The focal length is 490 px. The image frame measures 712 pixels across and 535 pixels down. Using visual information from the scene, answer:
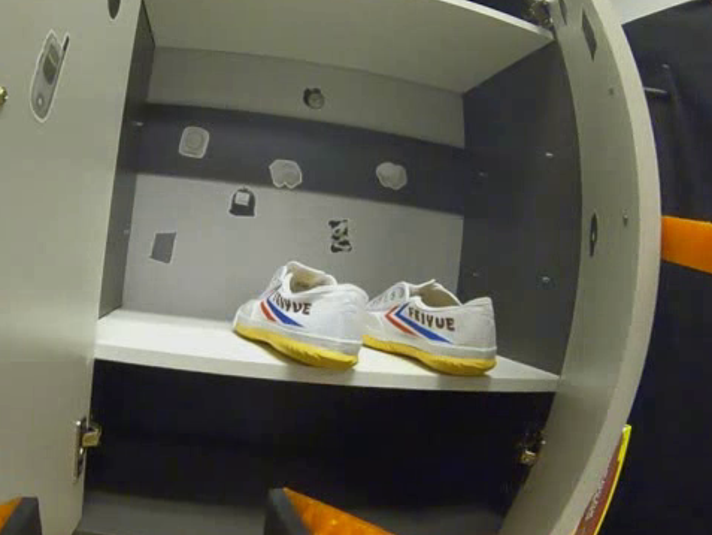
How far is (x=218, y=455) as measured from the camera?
663 mm

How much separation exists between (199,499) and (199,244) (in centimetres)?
39.5

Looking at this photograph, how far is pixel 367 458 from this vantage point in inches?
29.70

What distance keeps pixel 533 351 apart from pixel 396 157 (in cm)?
36.9

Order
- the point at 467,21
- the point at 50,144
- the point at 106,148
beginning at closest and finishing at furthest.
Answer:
the point at 50,144 → the point at 106,148 → the point at 467,21

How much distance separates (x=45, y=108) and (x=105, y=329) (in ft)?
1.041

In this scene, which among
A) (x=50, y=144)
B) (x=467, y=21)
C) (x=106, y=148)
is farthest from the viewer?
(x=467, y=21)

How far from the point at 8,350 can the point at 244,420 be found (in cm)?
57.3

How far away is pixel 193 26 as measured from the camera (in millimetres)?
563

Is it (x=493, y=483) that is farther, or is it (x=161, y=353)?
(x=493, y=483)

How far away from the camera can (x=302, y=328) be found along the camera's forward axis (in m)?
0.435

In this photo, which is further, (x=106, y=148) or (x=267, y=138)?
(x=267, y=138)

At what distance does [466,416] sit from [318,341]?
374 millimetres

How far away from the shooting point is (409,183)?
2.389 feet

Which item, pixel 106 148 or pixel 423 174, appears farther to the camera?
pixel 423 174

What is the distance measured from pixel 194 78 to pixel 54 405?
55.0 cm

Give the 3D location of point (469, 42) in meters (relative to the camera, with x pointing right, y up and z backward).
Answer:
(0.192, 0.340, -0.595)

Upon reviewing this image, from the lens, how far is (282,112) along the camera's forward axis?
2.167 feet

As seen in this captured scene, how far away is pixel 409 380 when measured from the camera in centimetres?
47.3

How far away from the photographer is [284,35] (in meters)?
0.602

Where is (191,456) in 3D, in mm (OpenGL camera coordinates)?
(-227, -327, -641)

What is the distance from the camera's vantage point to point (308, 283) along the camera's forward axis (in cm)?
53.2

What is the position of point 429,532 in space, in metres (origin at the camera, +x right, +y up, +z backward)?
(0.132, -0.370, -0.534)
